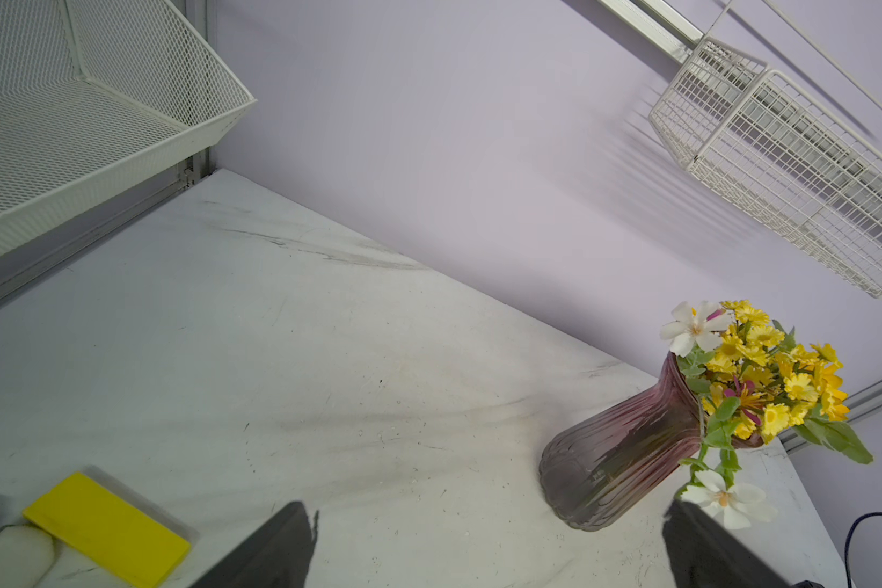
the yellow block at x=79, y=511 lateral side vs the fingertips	Left.
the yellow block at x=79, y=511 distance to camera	24.0 cm.
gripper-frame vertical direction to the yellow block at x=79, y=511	Down.
